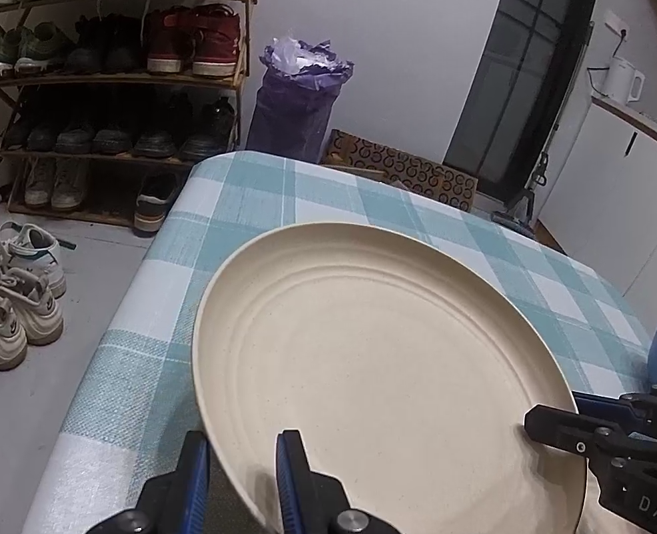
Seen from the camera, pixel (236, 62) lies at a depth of 84 centimetres.
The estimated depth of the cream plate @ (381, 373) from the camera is 18 centimetres.
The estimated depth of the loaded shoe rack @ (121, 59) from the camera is 76 centimetres.
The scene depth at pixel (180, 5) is 77 centimetres.
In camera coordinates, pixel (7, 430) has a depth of 48 centimetres.
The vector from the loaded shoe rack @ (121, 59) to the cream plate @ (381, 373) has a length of 92 centimetres.
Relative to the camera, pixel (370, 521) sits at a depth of 7 centimetres.
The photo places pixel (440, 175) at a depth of 122 centimetres.
